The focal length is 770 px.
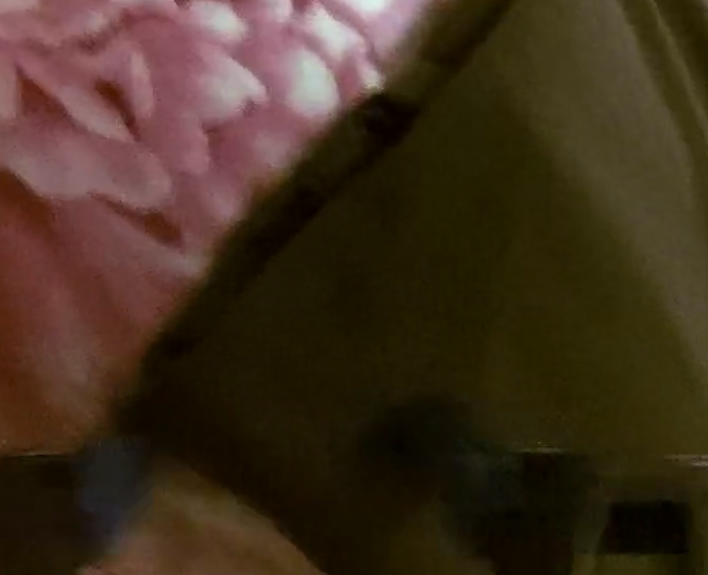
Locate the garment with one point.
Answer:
(601,234)

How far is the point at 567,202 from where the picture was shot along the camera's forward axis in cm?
22.0

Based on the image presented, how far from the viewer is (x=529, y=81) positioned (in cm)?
23.0

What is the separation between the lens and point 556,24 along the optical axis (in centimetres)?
25.0

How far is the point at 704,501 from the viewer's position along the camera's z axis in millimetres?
84
